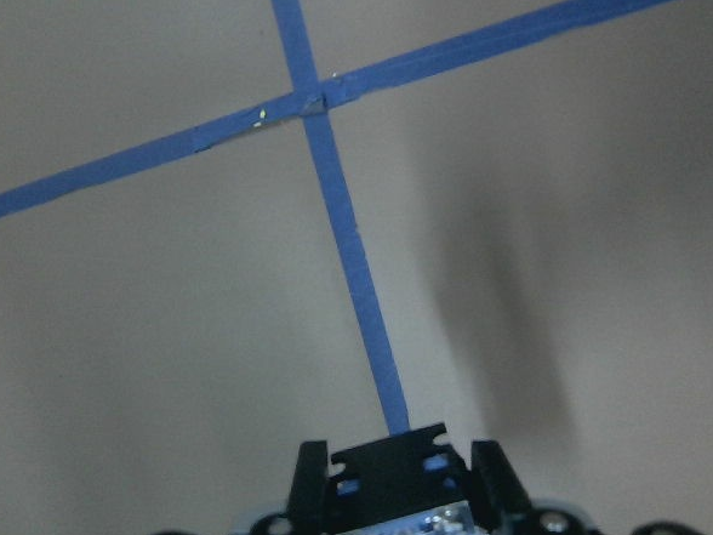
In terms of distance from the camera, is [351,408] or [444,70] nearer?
[444,70]

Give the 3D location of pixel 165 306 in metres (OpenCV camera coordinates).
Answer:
(-0.080, 0.016, 0.237)

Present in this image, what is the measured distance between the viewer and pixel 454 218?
203 millimetres

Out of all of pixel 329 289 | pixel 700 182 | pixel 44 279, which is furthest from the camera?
pixel 44 279

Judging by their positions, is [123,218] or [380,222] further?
[123,218]

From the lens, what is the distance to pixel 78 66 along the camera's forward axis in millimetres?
225

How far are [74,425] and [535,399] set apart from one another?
8.09 inches

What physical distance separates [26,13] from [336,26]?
0.424ft

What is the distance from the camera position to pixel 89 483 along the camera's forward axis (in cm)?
26.5

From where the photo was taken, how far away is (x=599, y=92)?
18.4 centimetres

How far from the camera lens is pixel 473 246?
0.203 metres

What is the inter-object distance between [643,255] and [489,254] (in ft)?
0.167

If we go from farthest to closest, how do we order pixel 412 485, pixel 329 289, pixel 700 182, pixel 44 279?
1. pixel 44 279
2. pixel 329 289
3. pixel 700 182
4. pixel 412 485

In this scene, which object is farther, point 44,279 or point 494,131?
point 44,279

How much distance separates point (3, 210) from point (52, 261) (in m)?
0.032

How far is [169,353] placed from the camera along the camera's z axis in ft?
0.791

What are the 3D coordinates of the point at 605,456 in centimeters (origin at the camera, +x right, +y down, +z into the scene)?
(9.2, 7.0, 20.7)

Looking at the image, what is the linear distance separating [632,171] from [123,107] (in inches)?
7.49

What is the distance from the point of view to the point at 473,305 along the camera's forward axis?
207 millimetres

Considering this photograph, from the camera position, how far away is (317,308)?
0.726 feet

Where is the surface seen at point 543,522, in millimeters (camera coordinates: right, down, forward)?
(37, 50, 111)

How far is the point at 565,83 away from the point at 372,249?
3.42 inches

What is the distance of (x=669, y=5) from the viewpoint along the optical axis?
175 mm
